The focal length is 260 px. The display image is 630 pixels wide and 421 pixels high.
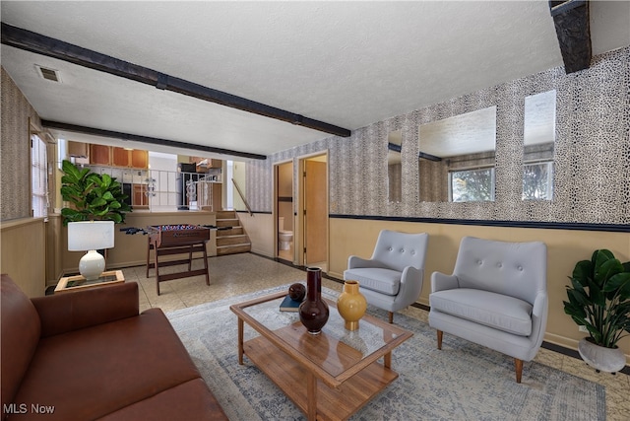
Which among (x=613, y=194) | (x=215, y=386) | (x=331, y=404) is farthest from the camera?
(x=613, y=194)

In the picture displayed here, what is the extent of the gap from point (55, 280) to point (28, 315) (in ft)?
11.9

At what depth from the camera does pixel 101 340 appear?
143cm

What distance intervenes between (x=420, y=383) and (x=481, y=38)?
95.9 inches

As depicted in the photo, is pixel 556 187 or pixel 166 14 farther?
pixel 556 187

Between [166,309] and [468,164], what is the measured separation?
12.2ft

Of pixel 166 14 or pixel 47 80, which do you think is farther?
pixel 47 80

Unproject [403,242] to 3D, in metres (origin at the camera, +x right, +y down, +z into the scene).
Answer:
(1.02, 0.36, 3.02)

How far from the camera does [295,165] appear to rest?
5.25 metres

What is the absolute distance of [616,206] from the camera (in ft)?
6.67

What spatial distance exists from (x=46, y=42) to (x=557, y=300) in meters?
4.49

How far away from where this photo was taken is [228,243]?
648cm

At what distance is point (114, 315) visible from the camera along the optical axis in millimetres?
1696

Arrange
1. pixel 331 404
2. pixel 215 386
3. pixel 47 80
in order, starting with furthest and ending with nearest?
pixel 47 80 → pixel 215 386 → pixel 331 404

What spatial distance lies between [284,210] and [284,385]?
4602 millimetres

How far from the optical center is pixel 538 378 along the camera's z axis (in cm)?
183

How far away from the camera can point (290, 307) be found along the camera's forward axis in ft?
6.66

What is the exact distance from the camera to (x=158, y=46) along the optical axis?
6.48ft

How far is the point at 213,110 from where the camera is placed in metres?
3.30

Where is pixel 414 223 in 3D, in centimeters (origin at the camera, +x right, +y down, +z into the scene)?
(126, 16, 330)

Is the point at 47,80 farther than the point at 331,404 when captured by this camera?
Yes

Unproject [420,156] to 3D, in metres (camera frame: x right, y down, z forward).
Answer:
(1.32, -0.67, 3.25)

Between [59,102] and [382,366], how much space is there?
423 cm
